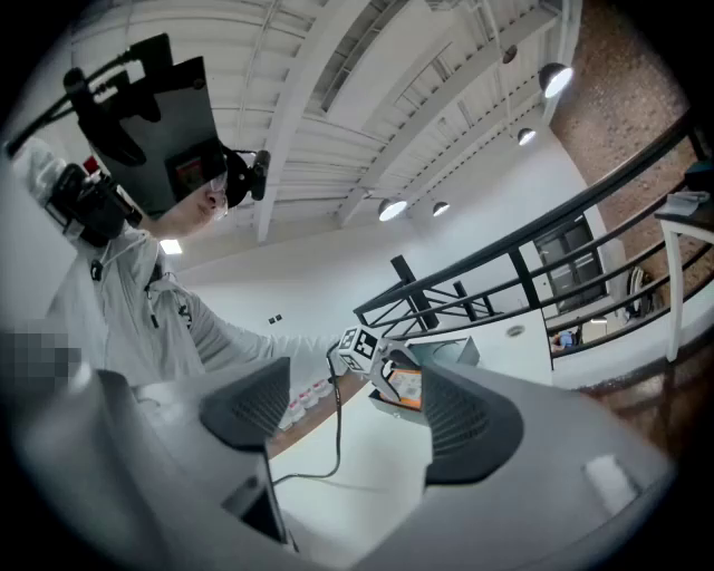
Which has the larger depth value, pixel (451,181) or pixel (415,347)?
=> Pixel (451,181).
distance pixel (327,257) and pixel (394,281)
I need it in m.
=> 1.67 m.
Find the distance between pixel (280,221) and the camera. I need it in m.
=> 2.99 m.
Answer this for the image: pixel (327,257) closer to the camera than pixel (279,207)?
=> No.
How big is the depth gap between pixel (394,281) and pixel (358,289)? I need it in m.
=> 0.55 m.
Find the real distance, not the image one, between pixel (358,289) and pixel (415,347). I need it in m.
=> 2.84 m.
